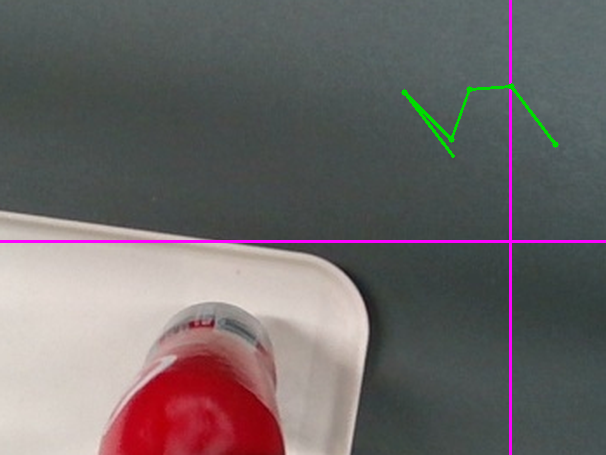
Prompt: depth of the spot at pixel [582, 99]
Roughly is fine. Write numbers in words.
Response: thirty-two centimetres

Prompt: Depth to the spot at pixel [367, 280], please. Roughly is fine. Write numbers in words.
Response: thirty-two centimetres

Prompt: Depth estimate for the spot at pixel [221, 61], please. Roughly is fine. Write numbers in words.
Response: thirty-two centimetres

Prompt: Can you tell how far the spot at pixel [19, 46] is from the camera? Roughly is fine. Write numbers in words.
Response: thirty-three centimetres

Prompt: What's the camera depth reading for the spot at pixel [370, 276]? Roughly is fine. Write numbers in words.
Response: thirty-two centimetres

